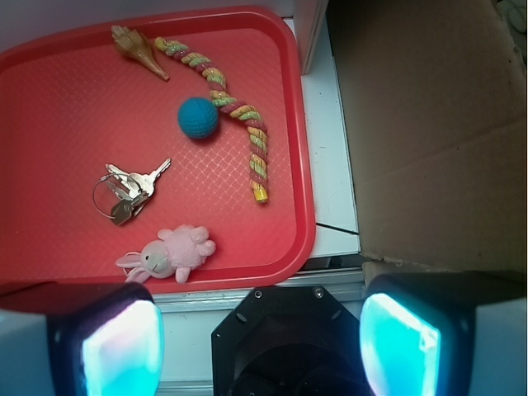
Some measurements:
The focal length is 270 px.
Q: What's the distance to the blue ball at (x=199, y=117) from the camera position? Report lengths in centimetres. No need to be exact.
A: About 27 cm
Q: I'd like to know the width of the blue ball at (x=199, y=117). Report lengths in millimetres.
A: About 40 mm
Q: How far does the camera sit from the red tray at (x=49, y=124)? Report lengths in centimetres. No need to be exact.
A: About 30 cm
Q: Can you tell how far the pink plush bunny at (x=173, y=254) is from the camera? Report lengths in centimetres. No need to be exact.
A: About 27 cm
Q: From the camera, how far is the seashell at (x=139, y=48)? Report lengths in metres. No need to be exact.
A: About 0.29 m
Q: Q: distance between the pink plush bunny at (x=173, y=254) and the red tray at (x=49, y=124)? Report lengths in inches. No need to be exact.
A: About 9 in
